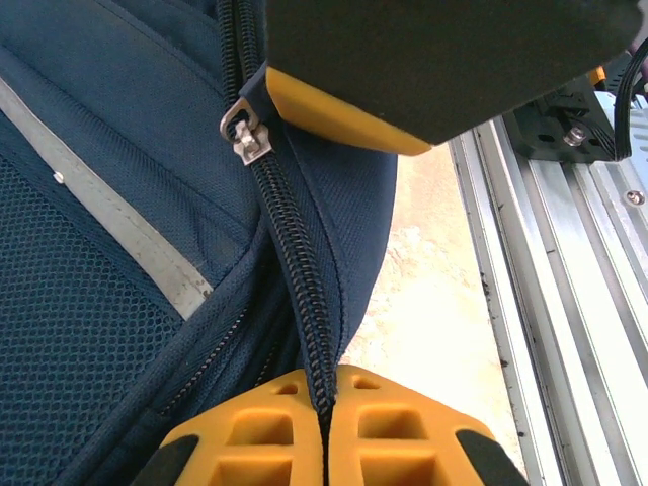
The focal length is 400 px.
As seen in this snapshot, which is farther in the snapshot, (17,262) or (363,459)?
(17,262)

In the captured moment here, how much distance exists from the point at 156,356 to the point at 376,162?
2.88 inches

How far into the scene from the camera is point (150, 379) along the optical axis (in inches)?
3.44

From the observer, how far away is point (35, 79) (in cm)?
13.0

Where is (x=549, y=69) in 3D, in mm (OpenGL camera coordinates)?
(36, 27, -61)

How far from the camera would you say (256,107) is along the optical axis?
94mm

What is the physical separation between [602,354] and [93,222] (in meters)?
0.225

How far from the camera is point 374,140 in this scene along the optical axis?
0.082 m

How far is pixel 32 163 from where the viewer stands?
0.118 m

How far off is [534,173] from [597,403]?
5.33 inches

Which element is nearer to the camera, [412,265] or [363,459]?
[363,459]

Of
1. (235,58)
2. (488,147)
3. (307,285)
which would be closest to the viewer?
(307,285)

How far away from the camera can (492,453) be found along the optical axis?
5.7 cm

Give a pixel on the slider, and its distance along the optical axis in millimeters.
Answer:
(245,135), 95 millimeters

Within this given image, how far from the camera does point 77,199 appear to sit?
0.365 feet

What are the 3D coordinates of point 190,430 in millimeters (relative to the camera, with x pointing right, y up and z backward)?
(-21, -31, -64)

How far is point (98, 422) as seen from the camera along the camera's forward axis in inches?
3.39

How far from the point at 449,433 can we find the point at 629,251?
226mm
